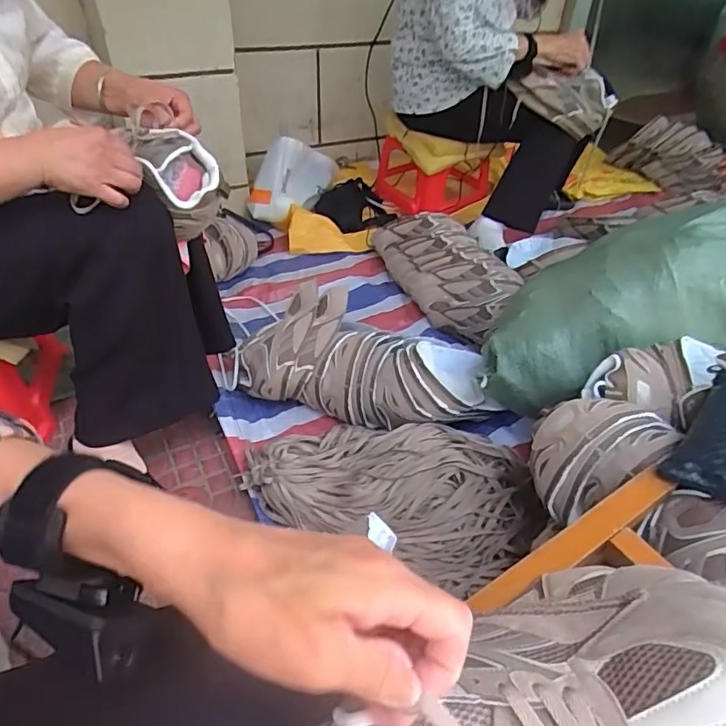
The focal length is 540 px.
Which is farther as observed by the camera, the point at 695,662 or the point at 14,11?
the point at 14,11

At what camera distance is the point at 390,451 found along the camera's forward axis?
909 mm

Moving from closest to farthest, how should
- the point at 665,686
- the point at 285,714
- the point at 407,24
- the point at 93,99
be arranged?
1. the point at 665,686
2. the point at 285,714
3. the point at 93,99
4. the point at 407,24

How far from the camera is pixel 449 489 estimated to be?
845 millimetres

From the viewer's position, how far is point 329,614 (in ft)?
0.654

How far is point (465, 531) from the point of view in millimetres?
821

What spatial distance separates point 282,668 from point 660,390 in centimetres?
71.5

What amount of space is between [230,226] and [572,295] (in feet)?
2.910

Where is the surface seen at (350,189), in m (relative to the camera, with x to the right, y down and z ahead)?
(-0.042, -0.578, 1.796)

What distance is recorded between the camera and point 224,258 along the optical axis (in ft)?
4.462

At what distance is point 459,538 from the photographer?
820mm

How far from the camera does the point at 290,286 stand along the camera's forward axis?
1408 mm

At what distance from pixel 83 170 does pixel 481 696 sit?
2.167 feet

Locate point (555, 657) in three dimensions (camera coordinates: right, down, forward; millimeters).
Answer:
(100, 152, 279)

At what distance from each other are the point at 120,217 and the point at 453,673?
25.53 inches

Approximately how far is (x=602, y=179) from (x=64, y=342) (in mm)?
1916

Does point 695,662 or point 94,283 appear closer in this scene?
point 695,662

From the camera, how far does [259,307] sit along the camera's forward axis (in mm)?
1354

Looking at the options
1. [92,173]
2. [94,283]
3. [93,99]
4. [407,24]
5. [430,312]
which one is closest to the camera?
[92,173]

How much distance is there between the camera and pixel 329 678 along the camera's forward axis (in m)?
0.192

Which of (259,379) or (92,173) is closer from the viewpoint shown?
(92,173)

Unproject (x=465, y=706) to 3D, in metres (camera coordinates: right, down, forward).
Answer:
(0.048, 0.162, 0.254)

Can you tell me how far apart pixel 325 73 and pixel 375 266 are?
90.5 cm
